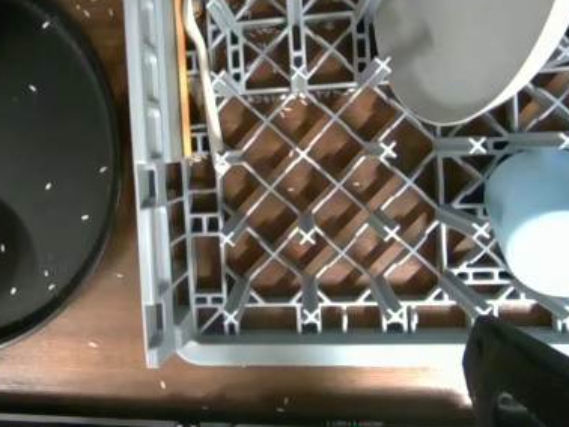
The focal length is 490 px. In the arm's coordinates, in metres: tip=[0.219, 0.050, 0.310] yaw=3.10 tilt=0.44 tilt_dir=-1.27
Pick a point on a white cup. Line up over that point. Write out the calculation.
White cup: pixel (548, 200)
Where the gripper would land: (281, 196)
Error right in the picture ≈ 0.163 m
Error up in the picture ≈ 0.009 m
Picture right, in the arm's axes = (cos(yaw), sin(yaw)) = (cos(3.10), sin(3.10)) = (-0.999, 0.042)
Picture up, in the arm's axes = (-sin(yaw), cos(yaw)) = (-0.042, -0.999)
Move = error right × picture right + error up × picture up = 0.163 × (-0.999, 0.042) + 0.009 × (-0.042, -0.999) = (-0.163, -0.002) m
Goal = tip + move = (0.219, 0.050) + (-0.163, -0.002) = (0.056, 0.048) m
Distance to move = √((-0.163)² + (-0.002)²) = 0.163 m
Lined up before the move (within 0.02 m)? 0.163 ≥ 0.02, so no
